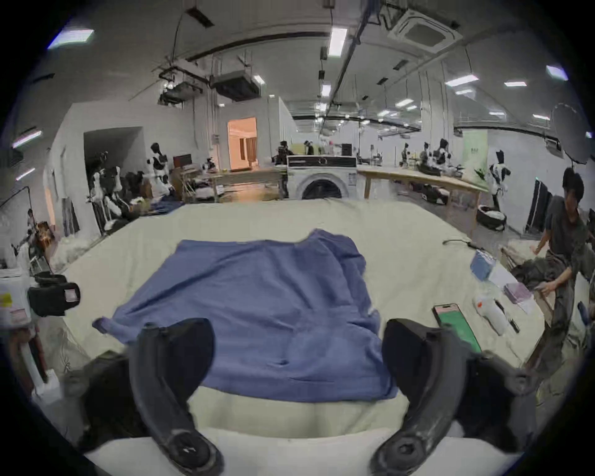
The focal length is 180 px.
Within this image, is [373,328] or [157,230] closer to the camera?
[373,328]

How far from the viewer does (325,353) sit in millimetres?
213

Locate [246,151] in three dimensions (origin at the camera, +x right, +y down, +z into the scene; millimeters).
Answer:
(-1853, -3164, 5785)

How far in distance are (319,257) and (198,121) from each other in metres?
6.72

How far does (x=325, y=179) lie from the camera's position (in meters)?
1.41

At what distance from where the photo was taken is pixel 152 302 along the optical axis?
1.004 ft

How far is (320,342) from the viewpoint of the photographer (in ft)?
0.80

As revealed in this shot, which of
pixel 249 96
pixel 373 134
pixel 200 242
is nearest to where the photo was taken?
pixel 200 242

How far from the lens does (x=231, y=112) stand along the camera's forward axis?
16.436ft

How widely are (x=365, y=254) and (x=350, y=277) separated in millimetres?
151

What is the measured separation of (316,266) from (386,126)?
27.660 ft

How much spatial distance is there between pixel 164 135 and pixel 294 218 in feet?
18.80

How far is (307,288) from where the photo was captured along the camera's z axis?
366 millimetres

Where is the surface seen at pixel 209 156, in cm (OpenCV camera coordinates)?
(-300.2, -278.7, 513.2)

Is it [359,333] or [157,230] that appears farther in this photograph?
[157,230]

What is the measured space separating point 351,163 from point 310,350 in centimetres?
142.3

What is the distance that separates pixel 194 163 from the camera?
5.10 metres

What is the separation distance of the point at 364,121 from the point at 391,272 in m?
8.06

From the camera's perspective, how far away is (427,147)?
3.70m

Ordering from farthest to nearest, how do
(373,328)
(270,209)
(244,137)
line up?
1. (244,137)
2. (270,209)
3. (373,328)

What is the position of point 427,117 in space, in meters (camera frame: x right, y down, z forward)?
(4.523, -4.195, 4.061)

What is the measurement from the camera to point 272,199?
176.9cm

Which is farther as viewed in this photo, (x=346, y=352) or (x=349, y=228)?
(x=349, y=228)
